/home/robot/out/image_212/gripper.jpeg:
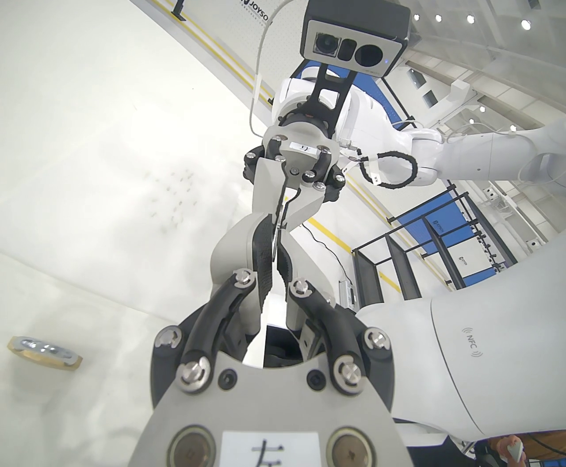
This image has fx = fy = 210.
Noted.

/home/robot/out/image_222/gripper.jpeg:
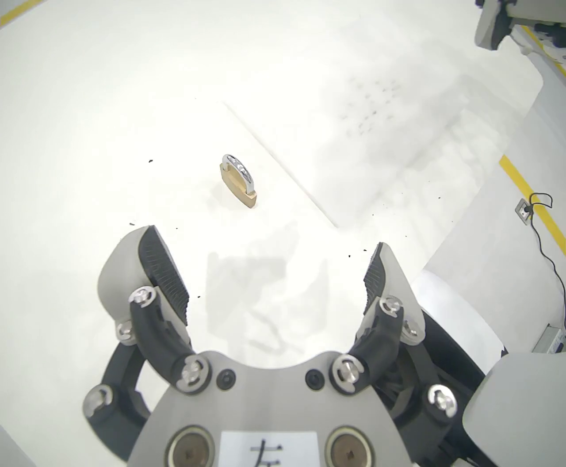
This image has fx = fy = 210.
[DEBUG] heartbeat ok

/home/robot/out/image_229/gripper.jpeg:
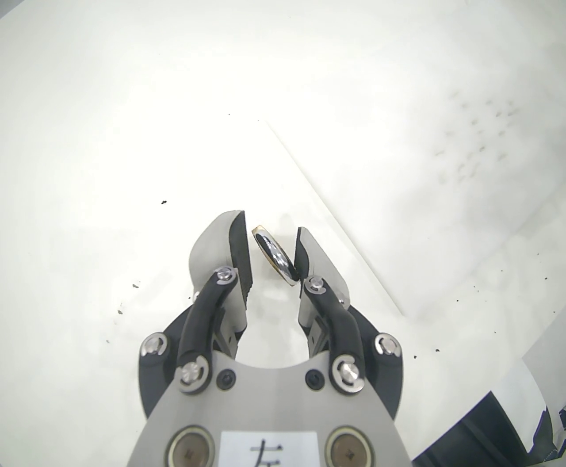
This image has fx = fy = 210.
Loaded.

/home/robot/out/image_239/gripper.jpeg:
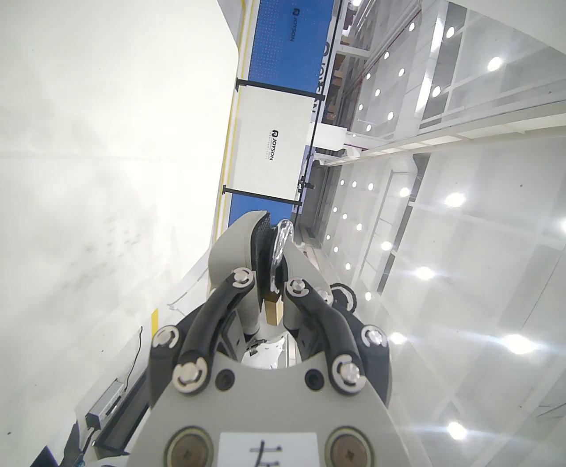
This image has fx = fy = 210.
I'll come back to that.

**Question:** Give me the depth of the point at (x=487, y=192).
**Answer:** roughly 8.2 feet

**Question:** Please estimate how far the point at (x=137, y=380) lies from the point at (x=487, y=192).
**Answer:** roughly 14.5 feet

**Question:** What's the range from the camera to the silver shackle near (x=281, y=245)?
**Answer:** roughly 0.4 feet

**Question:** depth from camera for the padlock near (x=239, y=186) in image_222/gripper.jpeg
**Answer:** roughly 0.7 feet

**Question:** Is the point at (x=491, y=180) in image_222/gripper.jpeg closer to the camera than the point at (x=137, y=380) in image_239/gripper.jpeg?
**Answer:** yes

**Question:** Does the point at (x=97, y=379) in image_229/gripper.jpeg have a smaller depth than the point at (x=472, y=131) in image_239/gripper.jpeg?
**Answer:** yes

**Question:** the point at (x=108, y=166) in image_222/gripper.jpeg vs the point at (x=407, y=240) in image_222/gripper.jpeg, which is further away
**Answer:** the point at (x=407, y=240) in image_222/gripper.jpeg

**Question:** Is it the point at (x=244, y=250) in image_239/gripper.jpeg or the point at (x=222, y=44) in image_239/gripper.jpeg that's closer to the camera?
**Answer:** the point at (x=244, y=250) in image_239/gripper.jpeg

